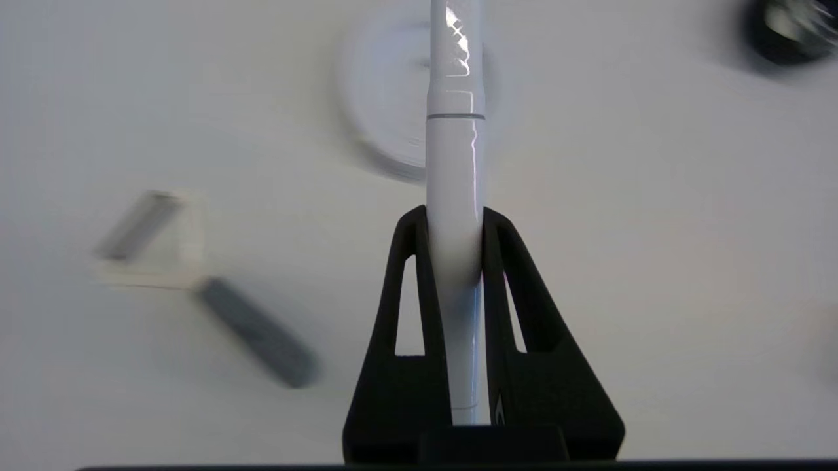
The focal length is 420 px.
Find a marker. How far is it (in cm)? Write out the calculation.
Pixel: (455, 164)
Endpoints: (427, 212), (482, 212)
Apparent size = 482 − 427 = 55 px
Real size ≈ 1.5 cm
Distance = focal length × real size ÷ apparent size = 420 × 1.5 ÷ 55 = 11.5 cm
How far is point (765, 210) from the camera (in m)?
0.31
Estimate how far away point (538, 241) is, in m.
0.29
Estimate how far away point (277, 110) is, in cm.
27.4
